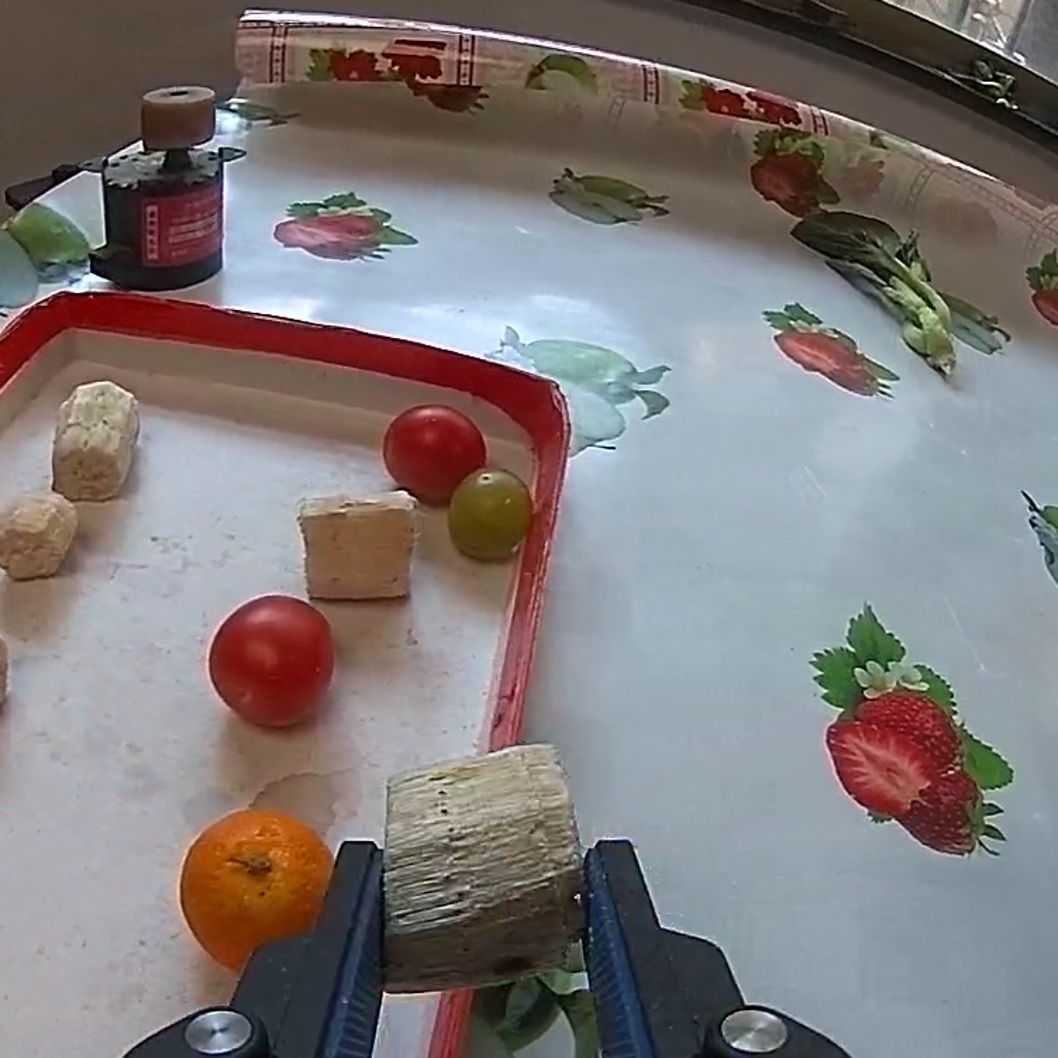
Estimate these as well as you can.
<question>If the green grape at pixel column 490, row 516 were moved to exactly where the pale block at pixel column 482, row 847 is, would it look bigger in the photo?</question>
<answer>yes</answer>
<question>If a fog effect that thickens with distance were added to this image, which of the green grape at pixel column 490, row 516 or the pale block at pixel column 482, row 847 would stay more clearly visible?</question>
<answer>the pale block</answer>
